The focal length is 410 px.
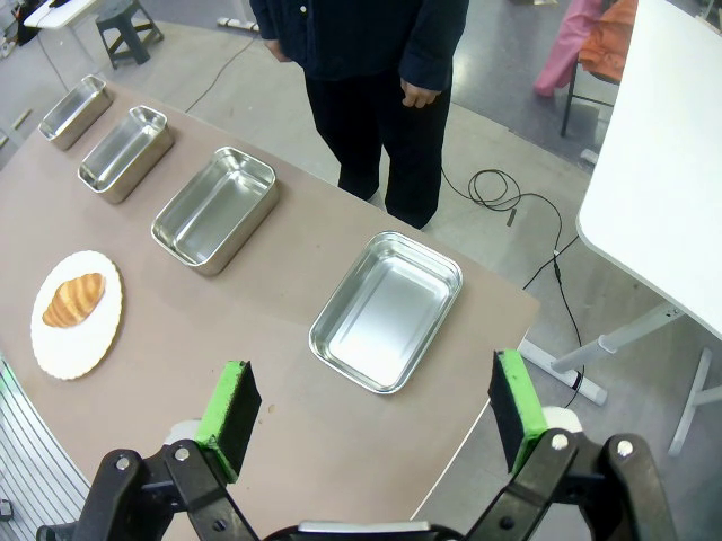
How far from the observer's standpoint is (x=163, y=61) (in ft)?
7.220

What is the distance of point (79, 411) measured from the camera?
1.646 feet

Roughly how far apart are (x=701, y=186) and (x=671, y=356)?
1034mm

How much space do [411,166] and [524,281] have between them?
686mm

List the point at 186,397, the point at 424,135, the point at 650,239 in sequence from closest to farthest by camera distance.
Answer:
the point at 186,397, the point at 650,239, the point at 424,135

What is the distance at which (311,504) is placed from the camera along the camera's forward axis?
443 millimetres

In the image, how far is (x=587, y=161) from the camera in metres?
1.662

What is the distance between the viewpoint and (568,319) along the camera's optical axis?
55.30 inches

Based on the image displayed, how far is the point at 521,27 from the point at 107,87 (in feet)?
7.773

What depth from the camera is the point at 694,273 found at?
0.525 m

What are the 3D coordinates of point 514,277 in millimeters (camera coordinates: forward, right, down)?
(1486, 589, -4)

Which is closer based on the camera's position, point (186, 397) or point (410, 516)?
point (410, 516)

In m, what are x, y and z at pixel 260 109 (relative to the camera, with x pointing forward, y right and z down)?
(1.924, -0.521, -0.868)

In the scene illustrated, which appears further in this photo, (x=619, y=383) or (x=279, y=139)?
(x=279, y=139)

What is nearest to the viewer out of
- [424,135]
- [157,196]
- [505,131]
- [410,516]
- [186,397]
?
[410,516]

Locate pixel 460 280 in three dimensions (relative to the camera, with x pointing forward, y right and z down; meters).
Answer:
(0.476, 0.119, 0.001)

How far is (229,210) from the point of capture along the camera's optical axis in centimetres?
60.7

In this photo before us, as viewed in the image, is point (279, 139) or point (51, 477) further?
point (279, 139)

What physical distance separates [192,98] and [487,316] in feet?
7.074

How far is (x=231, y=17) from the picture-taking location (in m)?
2.311

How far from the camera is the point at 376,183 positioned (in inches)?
60.79

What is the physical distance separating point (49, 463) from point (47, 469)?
2.3cm

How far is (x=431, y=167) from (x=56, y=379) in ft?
3.491
